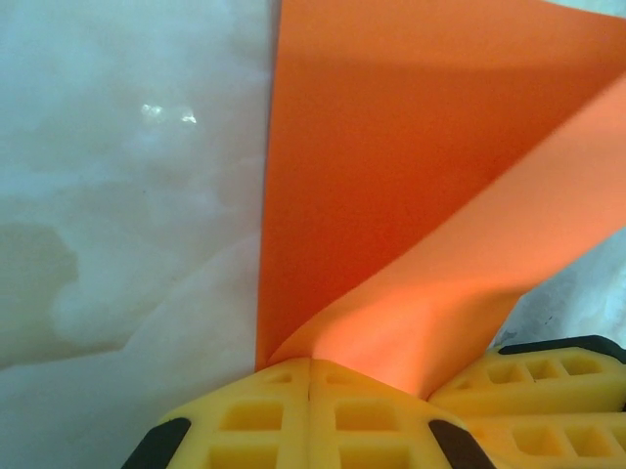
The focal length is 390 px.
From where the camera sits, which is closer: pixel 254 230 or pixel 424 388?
pixel 254 230

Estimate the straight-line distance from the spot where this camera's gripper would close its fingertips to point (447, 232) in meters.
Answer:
0.052

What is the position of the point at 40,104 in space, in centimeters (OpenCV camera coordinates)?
(-3.5, -1.8, 5.0)

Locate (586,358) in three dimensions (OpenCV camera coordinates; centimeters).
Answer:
(7.9, 3.4, 10.7)

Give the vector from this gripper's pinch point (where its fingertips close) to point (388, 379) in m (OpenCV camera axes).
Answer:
(0.023, 0.007, 0.018)

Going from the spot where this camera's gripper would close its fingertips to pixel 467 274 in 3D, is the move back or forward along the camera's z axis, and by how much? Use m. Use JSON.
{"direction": "forward", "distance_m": 0.021}

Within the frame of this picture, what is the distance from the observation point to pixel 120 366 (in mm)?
67

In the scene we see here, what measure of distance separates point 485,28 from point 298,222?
0.192ft

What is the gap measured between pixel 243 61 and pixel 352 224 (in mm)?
39

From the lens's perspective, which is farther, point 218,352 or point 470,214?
point 470,214

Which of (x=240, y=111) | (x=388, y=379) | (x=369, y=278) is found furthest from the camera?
(x=388, y=379)

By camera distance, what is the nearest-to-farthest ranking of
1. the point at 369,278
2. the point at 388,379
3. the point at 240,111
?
1. the point at 240,111
2. the point at 369,278
3. the point at 388,379

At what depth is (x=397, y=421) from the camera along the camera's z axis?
0.213 feet

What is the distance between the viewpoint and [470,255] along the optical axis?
0.112 meters

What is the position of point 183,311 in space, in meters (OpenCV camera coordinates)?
(-0.023, 0.013, 0.071)

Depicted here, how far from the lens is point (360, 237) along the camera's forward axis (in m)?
0.086

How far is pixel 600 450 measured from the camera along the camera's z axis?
0.083 metres

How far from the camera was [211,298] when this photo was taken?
7.3 centimetres

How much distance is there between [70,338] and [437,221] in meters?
0.083

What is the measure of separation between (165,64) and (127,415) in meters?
0.062

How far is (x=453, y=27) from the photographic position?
0.078 m

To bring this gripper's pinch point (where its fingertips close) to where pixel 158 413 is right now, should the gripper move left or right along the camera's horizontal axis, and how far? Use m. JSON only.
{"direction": "left", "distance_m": 0.030}

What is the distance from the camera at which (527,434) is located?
9.2cm

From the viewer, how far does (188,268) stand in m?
0.069

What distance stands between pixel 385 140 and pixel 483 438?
0.249ft

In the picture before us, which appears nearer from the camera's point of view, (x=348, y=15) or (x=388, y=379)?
(x=348, y=15)

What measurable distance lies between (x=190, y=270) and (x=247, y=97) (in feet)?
0.104
